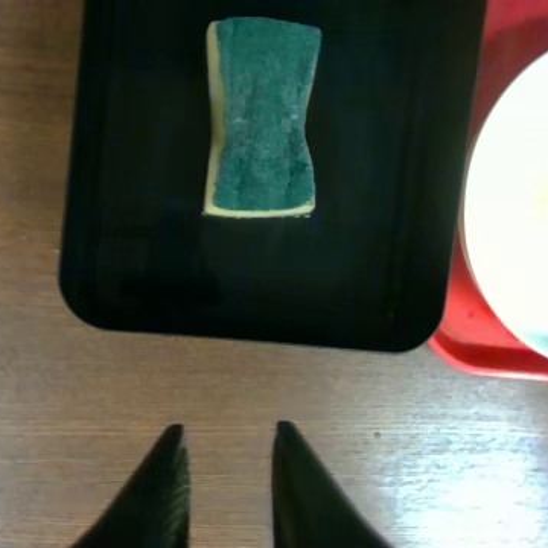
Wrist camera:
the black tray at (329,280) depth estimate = 278 millimetres
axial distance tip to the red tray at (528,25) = 243 millimetres
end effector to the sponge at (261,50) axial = 184 millimetres
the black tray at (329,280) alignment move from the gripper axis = right 54 millimetres and down 53 millimetres
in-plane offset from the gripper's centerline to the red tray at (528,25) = right 168 millimetres and up 77 millimetres
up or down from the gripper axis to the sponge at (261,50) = up
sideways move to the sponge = right 13 millimetres
